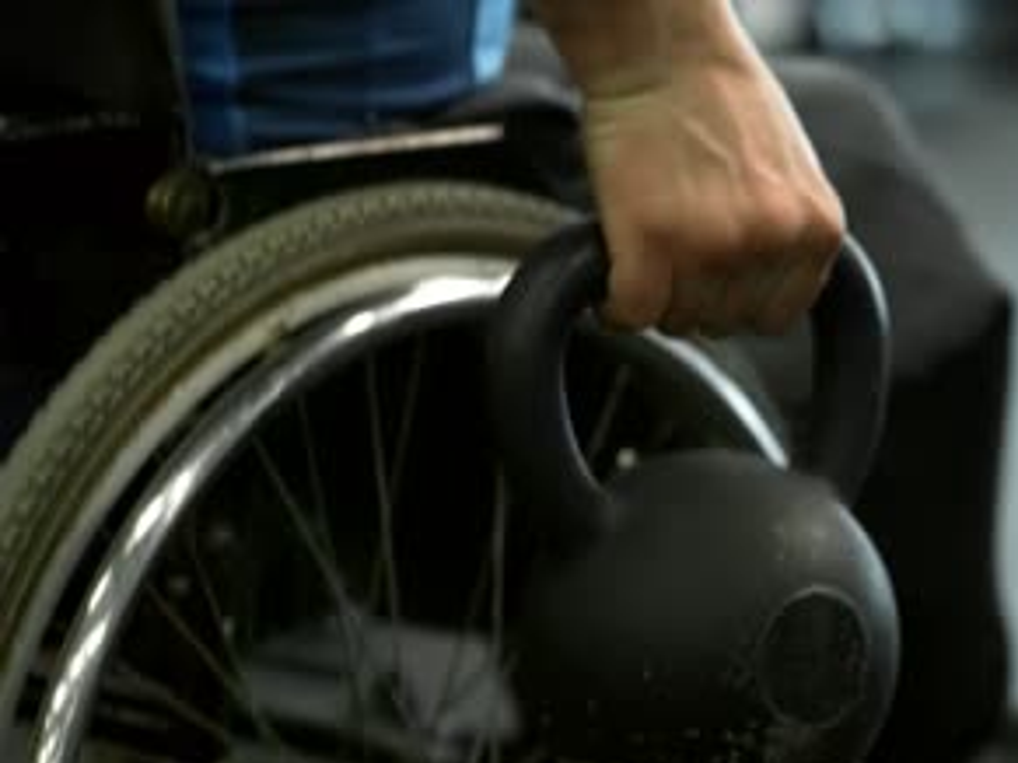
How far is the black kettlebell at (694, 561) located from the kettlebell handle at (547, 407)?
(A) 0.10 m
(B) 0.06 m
A
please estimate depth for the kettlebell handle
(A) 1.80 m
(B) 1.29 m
A
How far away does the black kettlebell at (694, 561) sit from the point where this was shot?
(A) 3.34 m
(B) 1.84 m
B
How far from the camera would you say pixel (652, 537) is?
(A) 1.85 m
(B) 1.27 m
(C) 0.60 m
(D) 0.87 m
A
